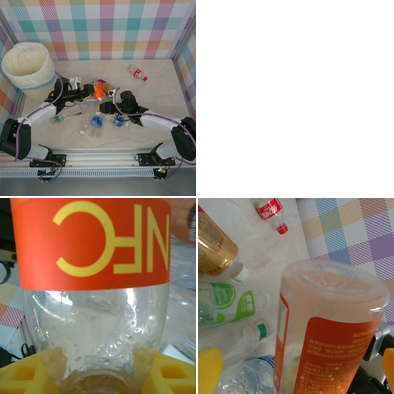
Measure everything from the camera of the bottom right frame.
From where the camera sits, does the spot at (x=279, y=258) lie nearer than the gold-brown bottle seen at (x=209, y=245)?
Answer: no
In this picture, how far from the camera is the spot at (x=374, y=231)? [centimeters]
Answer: 63.4 cm
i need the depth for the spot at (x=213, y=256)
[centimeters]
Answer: 22.3 cm
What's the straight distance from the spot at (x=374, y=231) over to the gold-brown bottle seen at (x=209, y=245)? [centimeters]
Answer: 63.1 cm
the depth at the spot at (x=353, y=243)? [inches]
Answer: 26.6 in
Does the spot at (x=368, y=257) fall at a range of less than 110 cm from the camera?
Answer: yes
